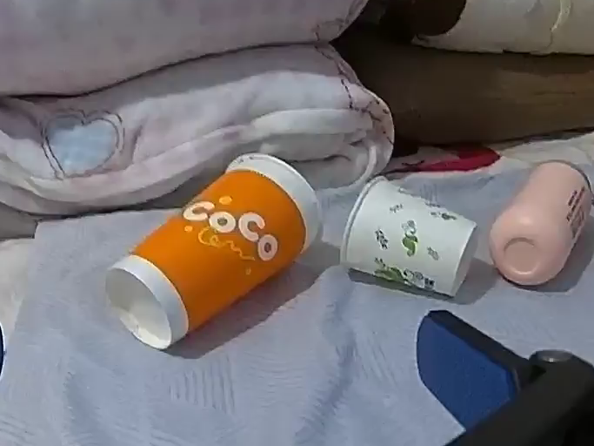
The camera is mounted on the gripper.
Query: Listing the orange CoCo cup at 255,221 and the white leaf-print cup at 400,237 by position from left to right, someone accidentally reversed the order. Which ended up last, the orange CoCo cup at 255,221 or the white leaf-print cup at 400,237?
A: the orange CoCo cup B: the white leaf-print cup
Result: A
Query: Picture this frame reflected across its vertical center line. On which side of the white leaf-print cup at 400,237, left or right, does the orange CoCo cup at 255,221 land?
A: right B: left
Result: A
